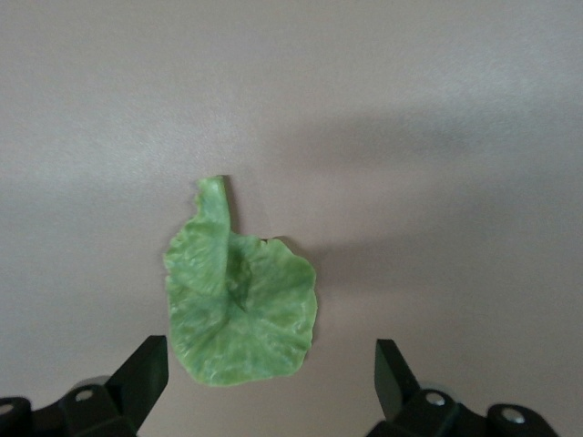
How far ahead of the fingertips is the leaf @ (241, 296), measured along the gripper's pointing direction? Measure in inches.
3.1
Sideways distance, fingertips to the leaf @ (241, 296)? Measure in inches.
1.0 left
